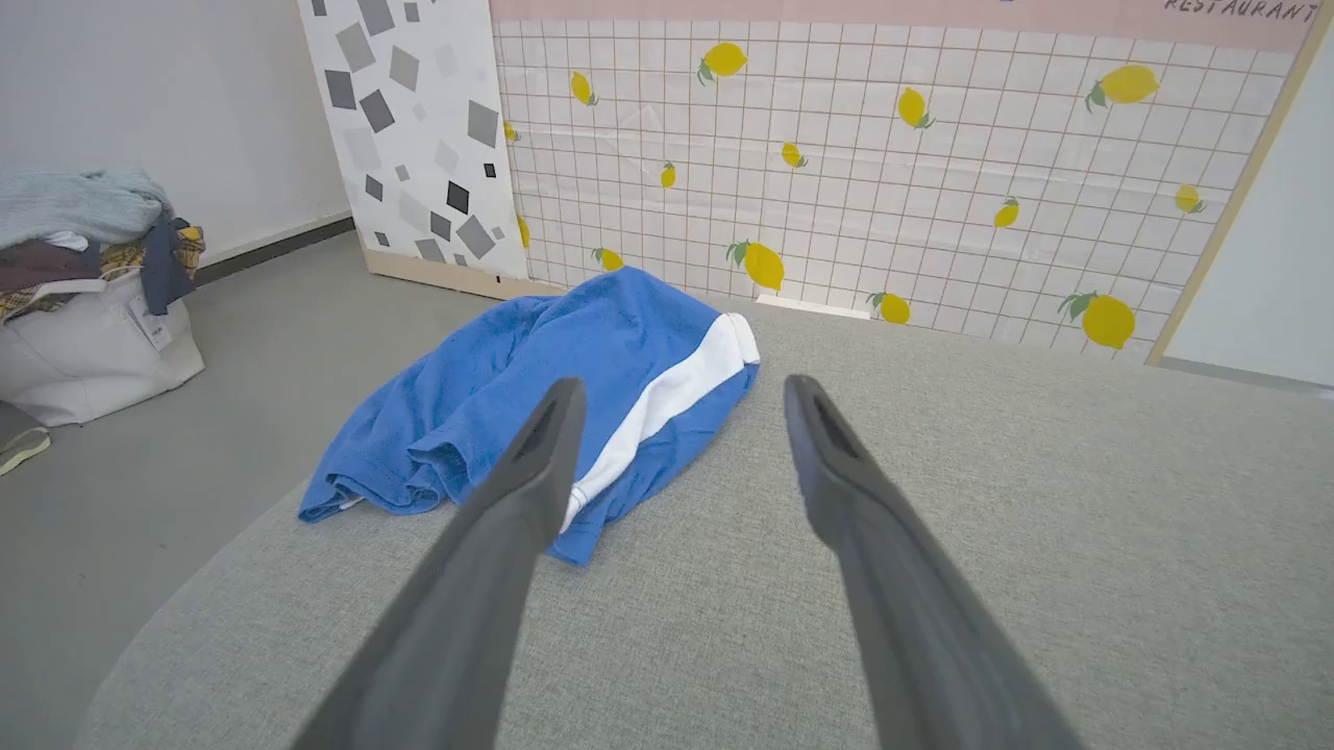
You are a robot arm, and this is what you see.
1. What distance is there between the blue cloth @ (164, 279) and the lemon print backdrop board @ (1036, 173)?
approximately 60.7 inches
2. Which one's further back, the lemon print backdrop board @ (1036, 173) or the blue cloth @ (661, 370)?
the lemon print backdrop board
